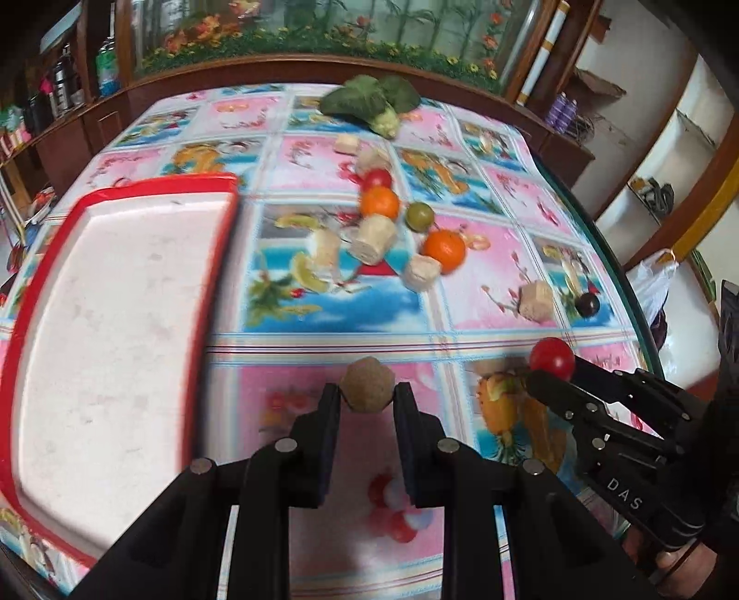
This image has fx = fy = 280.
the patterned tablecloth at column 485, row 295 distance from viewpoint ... 21.9 centimetres
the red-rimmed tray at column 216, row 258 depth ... 15.7 centimetres
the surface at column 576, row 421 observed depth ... 10.9 centimetres
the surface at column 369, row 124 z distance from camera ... 32.6 centimetres
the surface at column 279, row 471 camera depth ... 6.6 centimetres
